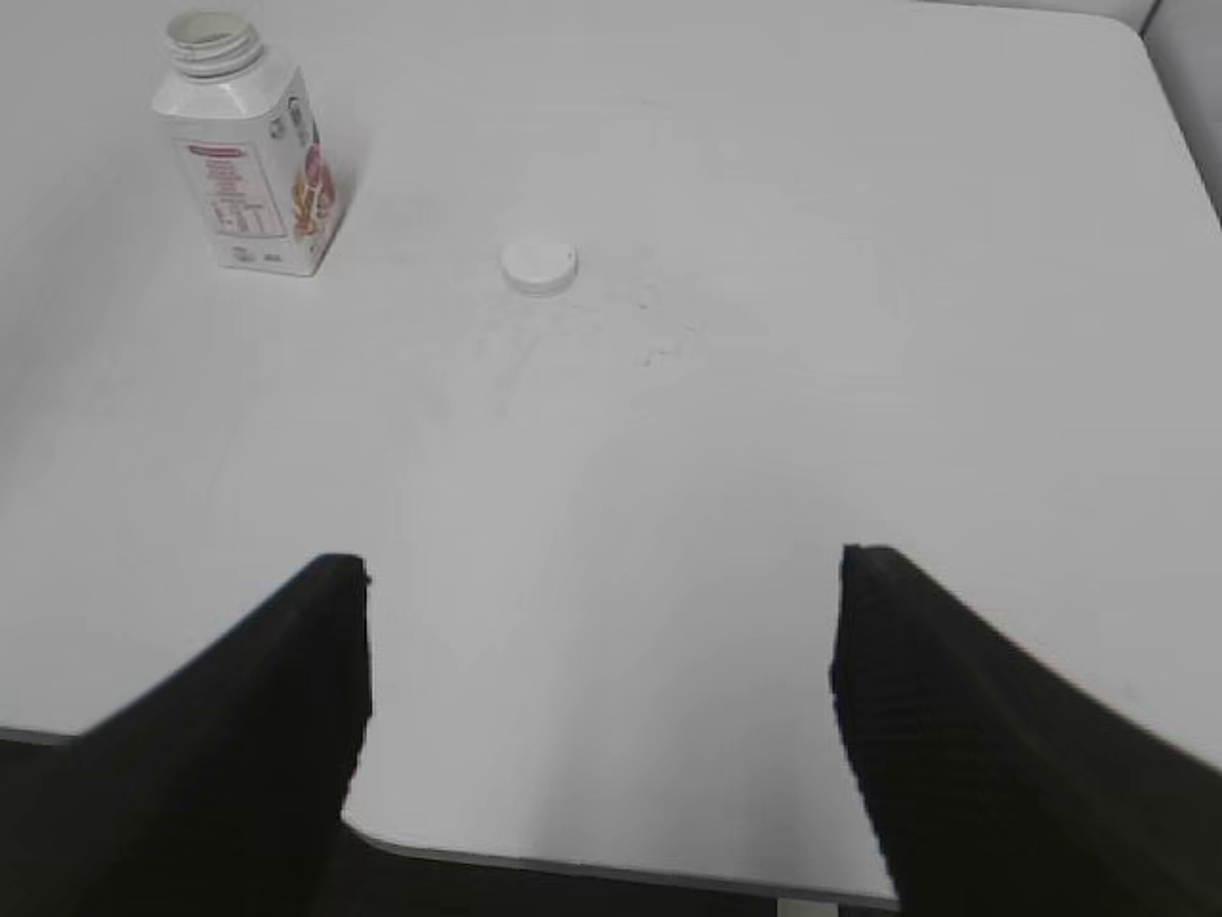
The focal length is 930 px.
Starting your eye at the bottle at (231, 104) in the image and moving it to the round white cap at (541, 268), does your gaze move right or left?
right
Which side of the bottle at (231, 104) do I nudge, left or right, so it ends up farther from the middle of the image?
right
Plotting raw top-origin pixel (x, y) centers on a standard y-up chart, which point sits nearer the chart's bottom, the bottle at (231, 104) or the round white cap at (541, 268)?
the bottle
